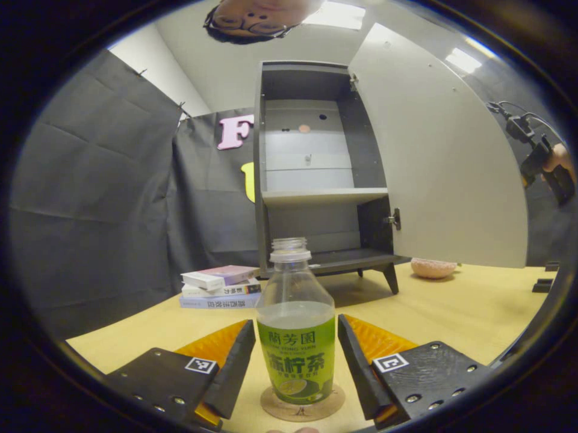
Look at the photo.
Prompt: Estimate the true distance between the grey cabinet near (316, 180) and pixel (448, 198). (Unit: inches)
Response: roughly 22.3 in

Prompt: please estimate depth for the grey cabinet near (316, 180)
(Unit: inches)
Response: It's 31.3 in away.

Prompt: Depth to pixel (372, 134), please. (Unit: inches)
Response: Its depth is about 22.0 in.

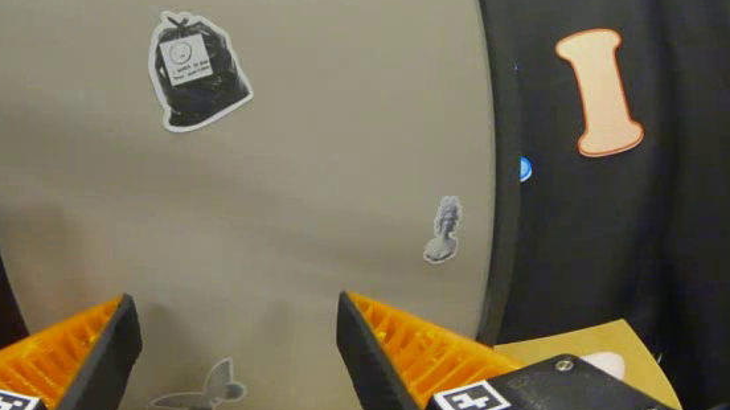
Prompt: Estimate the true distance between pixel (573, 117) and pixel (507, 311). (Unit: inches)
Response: roughly 19.3 in

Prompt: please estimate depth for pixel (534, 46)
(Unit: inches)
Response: It's 32.7 in away.

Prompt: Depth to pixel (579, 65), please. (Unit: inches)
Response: Its depth is about 32.5 in.

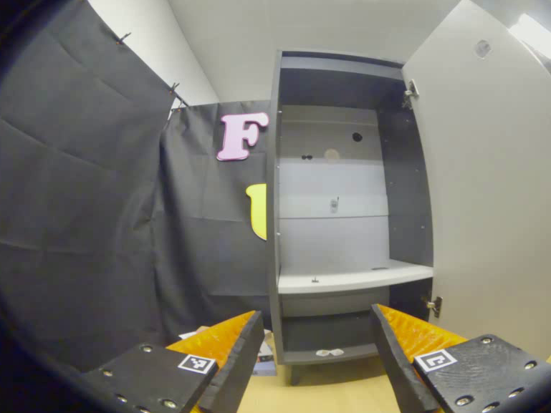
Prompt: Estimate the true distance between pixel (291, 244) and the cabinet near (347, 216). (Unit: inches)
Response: roughly 8.3 in

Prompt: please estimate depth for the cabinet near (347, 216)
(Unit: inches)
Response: It's 29.0 in away.

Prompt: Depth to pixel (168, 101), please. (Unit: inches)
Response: Its depth is about 48.5 in.

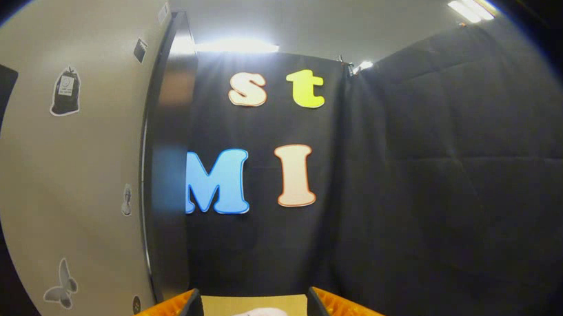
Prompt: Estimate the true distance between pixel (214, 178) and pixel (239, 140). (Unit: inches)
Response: roughly 8.6 in

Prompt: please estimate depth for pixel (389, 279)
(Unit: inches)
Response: It's 25.5 in away.

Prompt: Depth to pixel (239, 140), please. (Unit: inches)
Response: Its depth is about 37.2 in.

